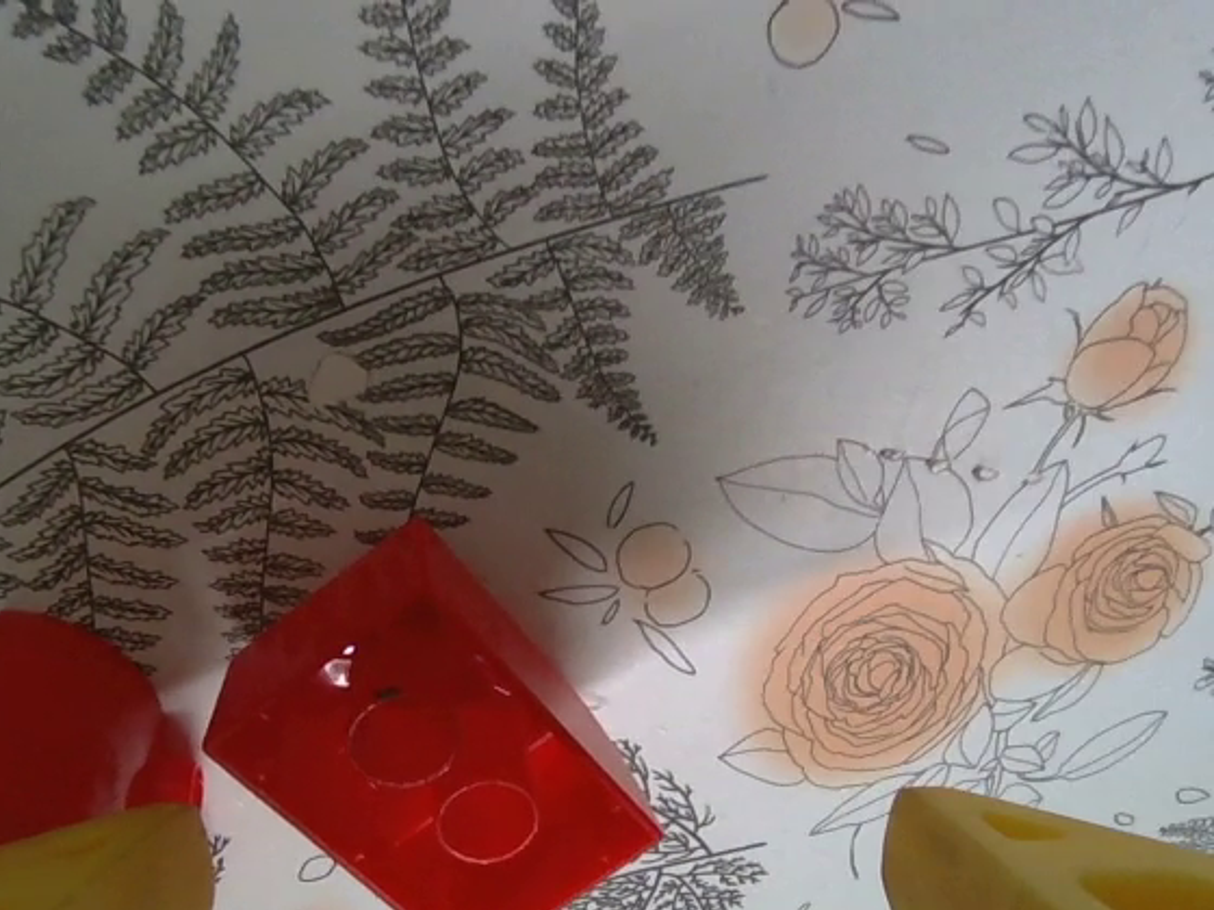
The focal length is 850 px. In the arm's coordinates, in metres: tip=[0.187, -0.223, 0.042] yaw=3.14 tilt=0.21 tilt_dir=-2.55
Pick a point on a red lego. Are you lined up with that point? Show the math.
Red lego: pixel (423, 737)
Spot straight below the gripper: (530, 783)
Gap right in the picture ≈ -0.012 m
Gap up in the picture ≈ 0.008 m
Picture right, in the arm's axes = (cos(yaw), sin(yaw)) = (cos(3.14), sin(3.14)) = (-1.000, 0.002)
Picture up, in the arm's axes = (-sin(yaw), cos(yaw)) = (-0.002, -1.000)
Move = gap right × picture right + gap up × picture up = -0.012 × (-1.000, 0.002) + 0.008 × (-0.002, -1.000) = (0.012, -0.008) m
Target = tip + move = (0.187, -0.223) + (0.012, -0.008) = (0.199, -0.231) m
Distance to move = √(0.012² + (-0.008)²) = 0.014 m
Lined up (within 0.02 m)? 0.014 < 0.02, so yes
